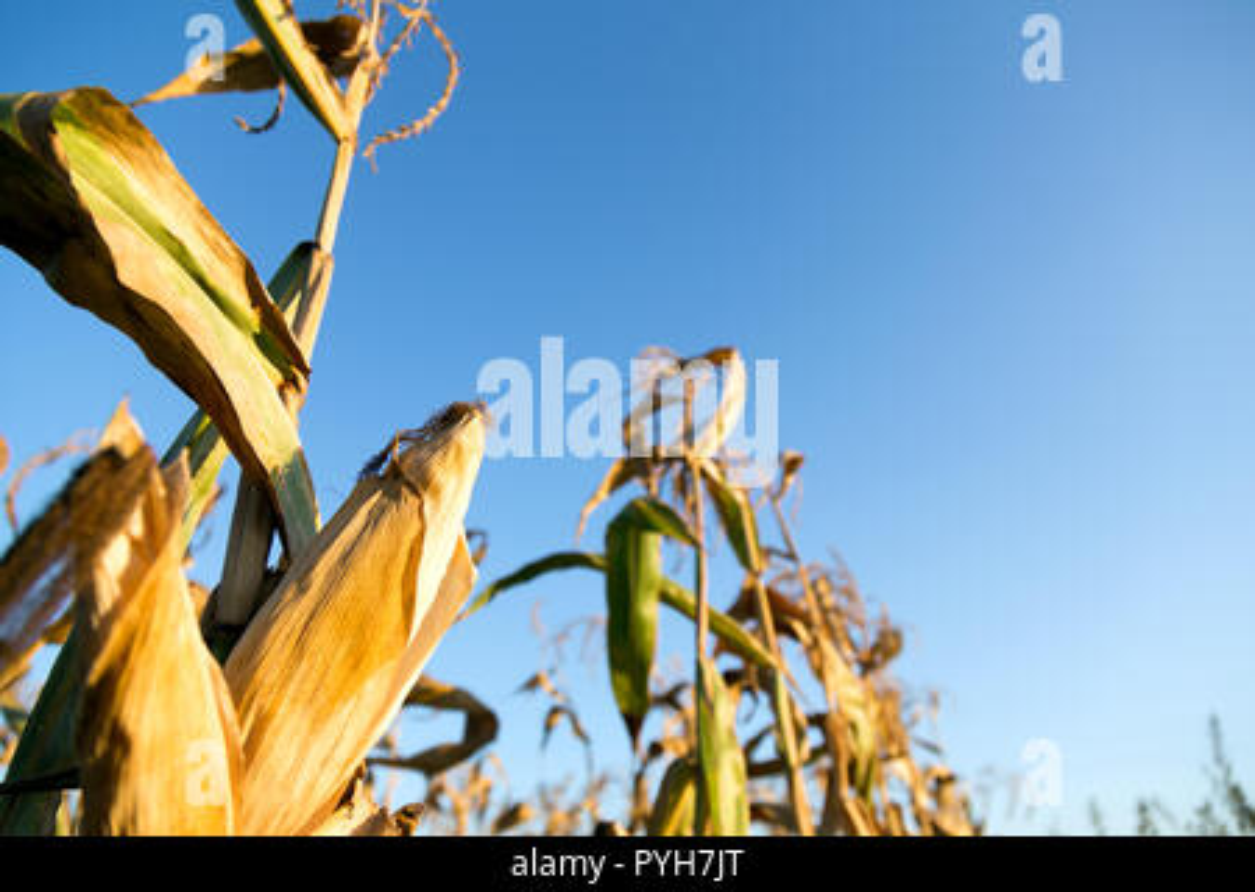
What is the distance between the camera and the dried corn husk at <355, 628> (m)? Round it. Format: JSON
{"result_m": 0.37}
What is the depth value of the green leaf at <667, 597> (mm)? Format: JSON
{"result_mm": 1310}
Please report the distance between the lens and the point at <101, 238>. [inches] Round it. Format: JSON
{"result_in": 15}
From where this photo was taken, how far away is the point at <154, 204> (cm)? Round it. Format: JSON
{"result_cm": 41}
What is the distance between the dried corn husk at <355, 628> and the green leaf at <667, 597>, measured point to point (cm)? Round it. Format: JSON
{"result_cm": 97}
